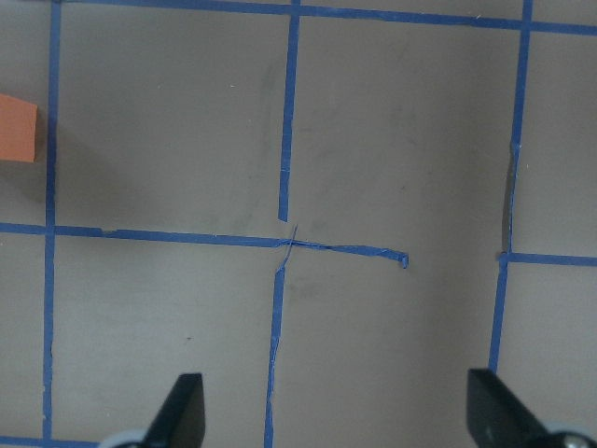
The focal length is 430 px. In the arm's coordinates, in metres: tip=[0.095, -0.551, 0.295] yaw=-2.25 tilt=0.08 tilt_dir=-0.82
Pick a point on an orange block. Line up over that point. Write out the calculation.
Orange block: pixel (17, 114)
Spot straight below the gripper: (311, 273)
Gap right in the picture ≈ -0.279 m
Gap up in the picture ≈ 0.164 m
Picture right, in the arm's axes = (cos(yaw), sin(yaw)) = (cos(-2.25), sin(-2.25)) = (-0.628, -0.778)
Picture up, in the arm's axes = (-sin(yaw), cos(yaw)) = (0.778, -0.628)
Move = gap right × picture right + gap up × picture up = -0.279 × (-0.628, -0.778) + 0.164 × (0.778, -0.628) = (0.303, 0.114) m
Goal = tip + move = (0.095, -0.551) + (0.303, 0.114) = (0.398, -0.437) m
Length of the move = √(0.303² + 0.114²) = 0.324 m
Already lined up (within 0.02 m)? 0.324 ≥ 0.02, so no
